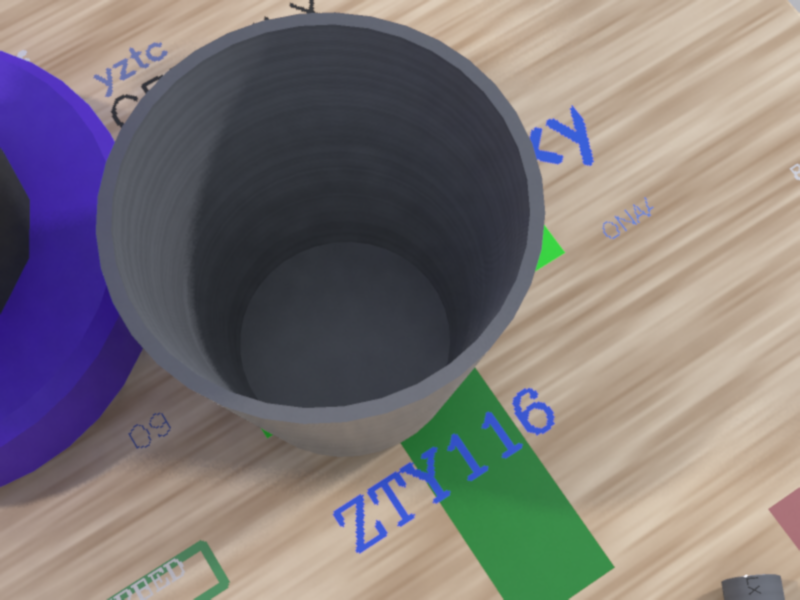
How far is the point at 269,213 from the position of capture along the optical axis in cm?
30.0

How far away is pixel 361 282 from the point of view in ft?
1.05

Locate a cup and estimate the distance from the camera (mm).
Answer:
[322,226], 315 mm

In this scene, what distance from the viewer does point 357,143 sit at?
0.28 meters

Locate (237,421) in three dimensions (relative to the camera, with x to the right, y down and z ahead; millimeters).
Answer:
(-43, 32, 311)

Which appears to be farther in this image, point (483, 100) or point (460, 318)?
point (460, 318)

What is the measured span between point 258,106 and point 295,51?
0.02 m

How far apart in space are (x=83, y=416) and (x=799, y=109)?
0.715 feet

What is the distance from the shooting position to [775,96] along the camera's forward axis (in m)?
0.34

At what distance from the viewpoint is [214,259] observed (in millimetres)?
289

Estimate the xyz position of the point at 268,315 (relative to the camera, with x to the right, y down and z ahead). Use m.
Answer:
(-0.035, 0.004, 0.316)

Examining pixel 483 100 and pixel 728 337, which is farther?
pixel 728 337

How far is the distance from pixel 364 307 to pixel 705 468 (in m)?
0.10

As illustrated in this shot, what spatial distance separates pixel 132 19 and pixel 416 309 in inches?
5.00

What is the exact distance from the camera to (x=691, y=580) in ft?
0.97

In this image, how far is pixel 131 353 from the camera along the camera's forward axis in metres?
0.31

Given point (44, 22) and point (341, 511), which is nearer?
point (341, 511)

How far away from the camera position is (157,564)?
0.30 metres
